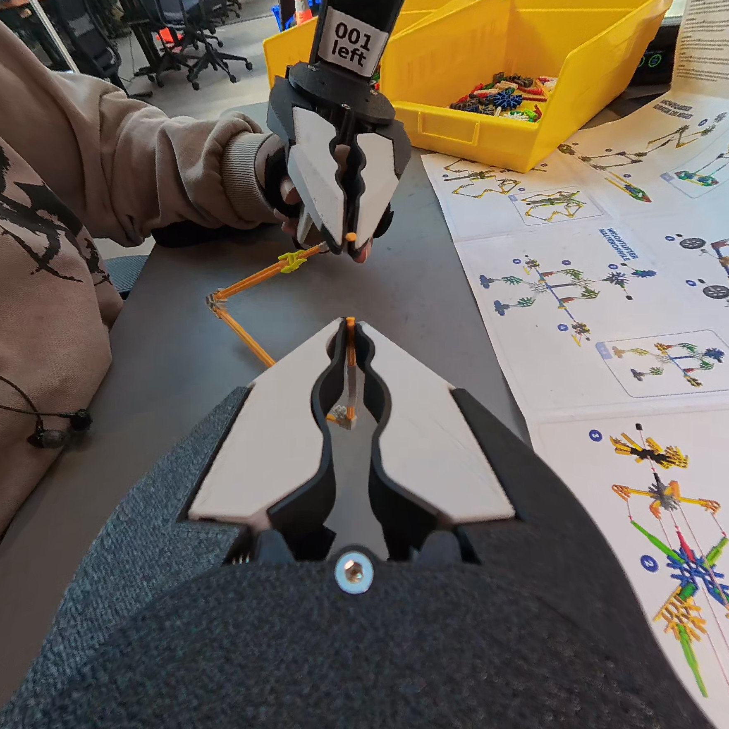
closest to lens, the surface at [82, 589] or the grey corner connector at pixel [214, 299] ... The surface at [82, 589].
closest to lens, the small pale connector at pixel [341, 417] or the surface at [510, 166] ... The small pale connector at pixel [341, 417].
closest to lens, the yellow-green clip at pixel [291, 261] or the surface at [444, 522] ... The surface at [444, 522].
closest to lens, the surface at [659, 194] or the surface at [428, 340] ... The surface at [428, 340].
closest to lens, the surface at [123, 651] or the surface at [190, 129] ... The surface at [123, 651].
